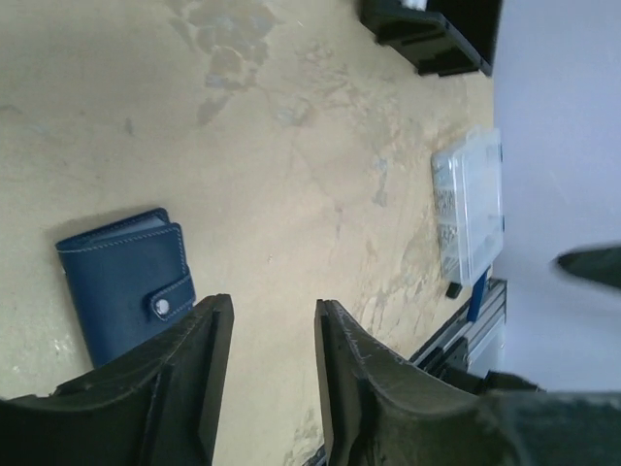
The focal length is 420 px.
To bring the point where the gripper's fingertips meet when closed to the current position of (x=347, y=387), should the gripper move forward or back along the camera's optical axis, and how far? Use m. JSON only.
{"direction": "back", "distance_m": 0.070}

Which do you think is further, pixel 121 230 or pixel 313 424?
pixel 313 424

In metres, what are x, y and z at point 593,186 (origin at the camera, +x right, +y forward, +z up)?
(0.460, 0.692, 0.075)

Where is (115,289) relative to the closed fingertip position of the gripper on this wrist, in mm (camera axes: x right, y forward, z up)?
(-105, 101, -9)

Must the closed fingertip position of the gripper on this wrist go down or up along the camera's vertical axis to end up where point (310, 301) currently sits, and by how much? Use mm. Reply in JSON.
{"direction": "down", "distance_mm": 43}

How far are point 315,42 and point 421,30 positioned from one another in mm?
110

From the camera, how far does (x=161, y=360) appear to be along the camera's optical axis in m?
0.08

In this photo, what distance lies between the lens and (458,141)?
611 mm

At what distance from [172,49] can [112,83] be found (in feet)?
0.17

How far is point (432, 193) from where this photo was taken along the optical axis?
1.931ft

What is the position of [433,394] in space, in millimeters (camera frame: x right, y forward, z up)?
(20, 68, -26)

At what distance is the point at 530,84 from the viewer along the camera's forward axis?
2.316 ft

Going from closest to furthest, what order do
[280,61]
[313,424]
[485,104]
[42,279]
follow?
[42,279] < [280,61] < [313,424] < [485,104]

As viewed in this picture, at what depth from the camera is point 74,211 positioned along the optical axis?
0.804ft

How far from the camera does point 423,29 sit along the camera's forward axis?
407 mm

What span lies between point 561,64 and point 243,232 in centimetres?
61.5

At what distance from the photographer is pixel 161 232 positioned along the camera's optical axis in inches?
10.59

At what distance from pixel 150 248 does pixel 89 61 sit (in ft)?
0.39

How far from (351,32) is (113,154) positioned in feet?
0.90

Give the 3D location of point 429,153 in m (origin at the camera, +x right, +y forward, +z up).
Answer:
(0.159, 0.568, 0.106)

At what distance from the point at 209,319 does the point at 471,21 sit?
50.7cm

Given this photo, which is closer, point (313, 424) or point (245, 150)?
point (245, 150)

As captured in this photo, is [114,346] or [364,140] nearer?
[114,346]

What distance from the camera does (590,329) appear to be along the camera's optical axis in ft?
2.52

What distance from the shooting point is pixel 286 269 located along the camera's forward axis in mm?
389

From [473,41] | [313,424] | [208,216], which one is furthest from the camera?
[473,41]

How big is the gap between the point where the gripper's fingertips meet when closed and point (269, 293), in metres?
0.23
